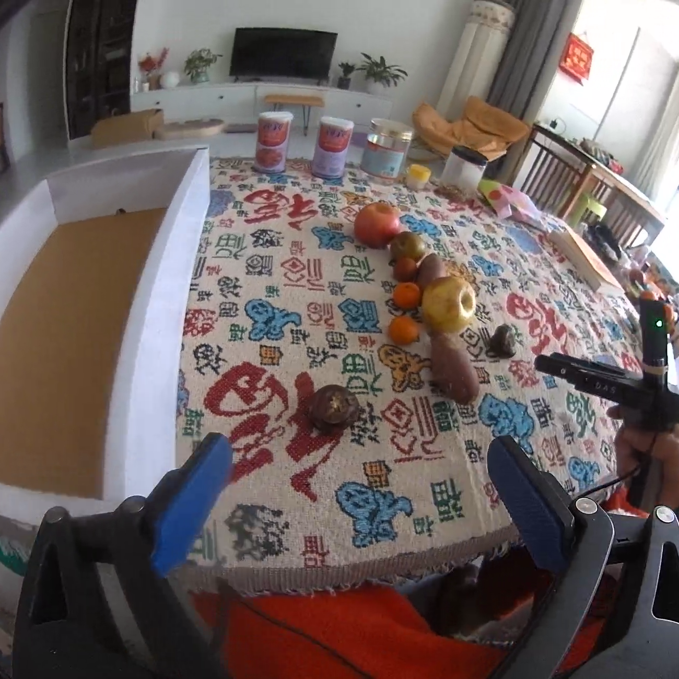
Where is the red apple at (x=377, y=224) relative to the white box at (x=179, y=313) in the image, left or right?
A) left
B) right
B
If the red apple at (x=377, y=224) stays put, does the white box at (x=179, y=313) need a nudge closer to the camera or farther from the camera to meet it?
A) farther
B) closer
A
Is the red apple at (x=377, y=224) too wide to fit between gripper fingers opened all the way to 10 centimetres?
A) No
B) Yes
A
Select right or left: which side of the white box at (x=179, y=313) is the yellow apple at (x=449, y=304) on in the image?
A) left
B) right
B
